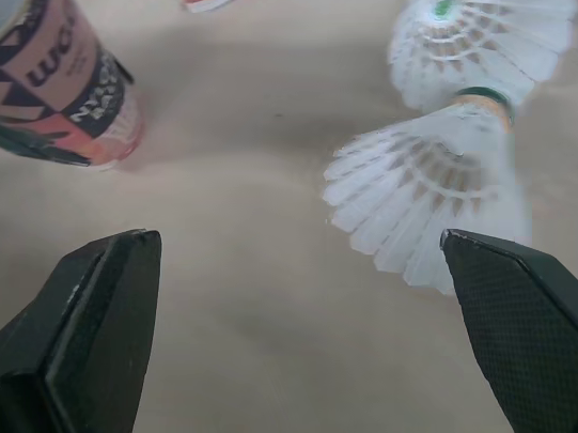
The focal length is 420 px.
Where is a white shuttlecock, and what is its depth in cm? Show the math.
Location: (419, 178)
Endpoints: (350, 238), (512, 167)
Apparent size = sqrt((512 - 350)**2 + (238 - 167)**2) = 177 px
Real size ~ 6.2 cm
Depth = focal length * real size / apparent size = 420 * 6.2 / 177 = 14.7 cm
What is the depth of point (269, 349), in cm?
14.4
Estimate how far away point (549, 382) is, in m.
0.065
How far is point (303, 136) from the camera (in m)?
0.204
